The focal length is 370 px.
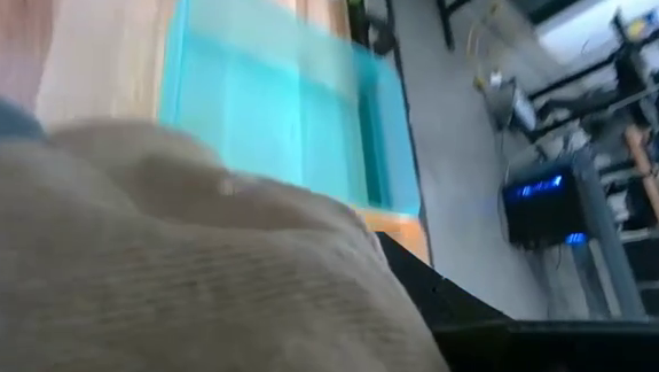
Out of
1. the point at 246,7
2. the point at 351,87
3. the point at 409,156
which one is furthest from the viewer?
the point at 351,87

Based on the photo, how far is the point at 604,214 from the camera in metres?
2.38

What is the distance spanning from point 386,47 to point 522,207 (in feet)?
8.09

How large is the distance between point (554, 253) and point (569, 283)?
234mm

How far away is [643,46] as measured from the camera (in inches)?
104.82

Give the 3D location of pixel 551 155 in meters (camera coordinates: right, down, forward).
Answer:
(2.019, -0.277, 3.339)

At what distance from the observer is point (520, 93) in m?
3.36

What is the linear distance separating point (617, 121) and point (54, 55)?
365.0 centimetres

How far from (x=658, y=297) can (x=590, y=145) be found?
3.571ft

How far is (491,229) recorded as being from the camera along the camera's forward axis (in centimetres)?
251.6

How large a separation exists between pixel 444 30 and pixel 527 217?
1652 mm

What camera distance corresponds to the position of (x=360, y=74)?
17.75 inches

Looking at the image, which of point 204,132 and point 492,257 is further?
point 492,257

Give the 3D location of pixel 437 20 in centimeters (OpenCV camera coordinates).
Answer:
(89.4, -137.6, 305.9)

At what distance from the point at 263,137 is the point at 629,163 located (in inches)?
125.46

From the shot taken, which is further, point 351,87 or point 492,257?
point 492,257

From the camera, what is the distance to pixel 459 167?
2511 mm

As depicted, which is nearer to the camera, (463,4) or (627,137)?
(627,137)

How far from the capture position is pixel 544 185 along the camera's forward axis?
2549 mm

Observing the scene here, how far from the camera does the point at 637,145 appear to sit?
2.38 metres

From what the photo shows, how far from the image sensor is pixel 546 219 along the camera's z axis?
97.05 inches

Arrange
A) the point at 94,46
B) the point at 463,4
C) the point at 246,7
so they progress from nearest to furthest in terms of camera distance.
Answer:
the point at 94,46 → the point at 246,7 → the point at 463,4

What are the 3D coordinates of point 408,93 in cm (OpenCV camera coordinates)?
(50.8, -59.3, 238.4)
